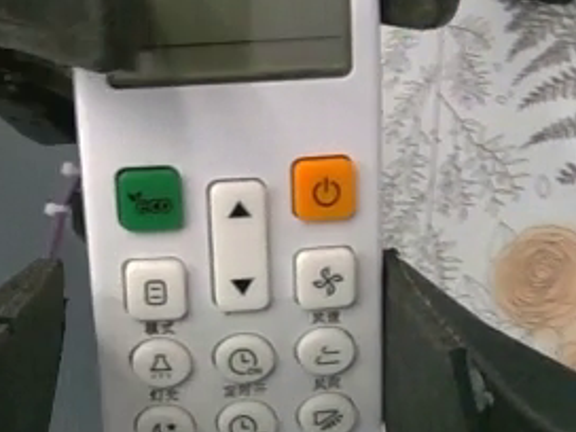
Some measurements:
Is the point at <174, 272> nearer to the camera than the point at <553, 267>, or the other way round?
point at <174, 272>
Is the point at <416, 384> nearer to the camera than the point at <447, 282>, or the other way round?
point at <416, 384>
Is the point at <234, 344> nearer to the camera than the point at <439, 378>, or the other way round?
point at <439, 378>
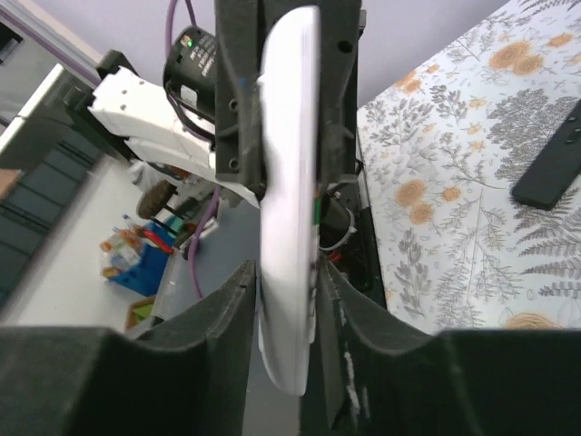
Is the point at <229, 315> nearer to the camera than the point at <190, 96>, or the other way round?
point at <229, 315>
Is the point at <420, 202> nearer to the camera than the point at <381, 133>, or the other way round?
point at <420, 202>
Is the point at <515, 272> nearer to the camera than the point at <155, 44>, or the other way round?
point at <515, 272>
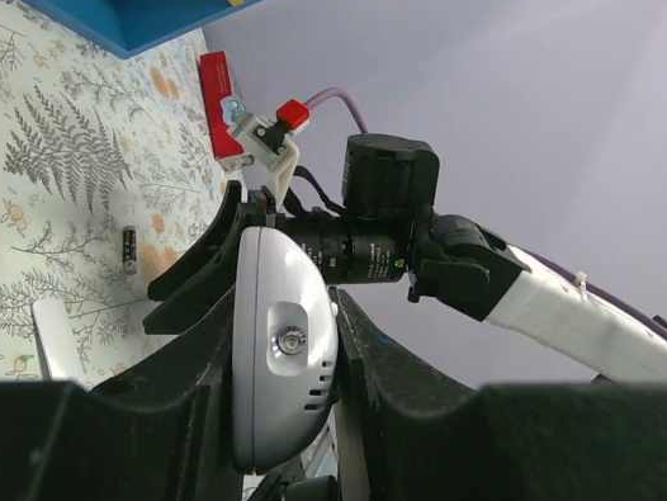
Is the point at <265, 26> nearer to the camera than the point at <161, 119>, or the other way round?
point at <161, 119>
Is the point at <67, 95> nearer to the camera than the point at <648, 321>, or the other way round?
point at <67, 95>
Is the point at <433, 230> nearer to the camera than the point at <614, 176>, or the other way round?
point at <433, 230>
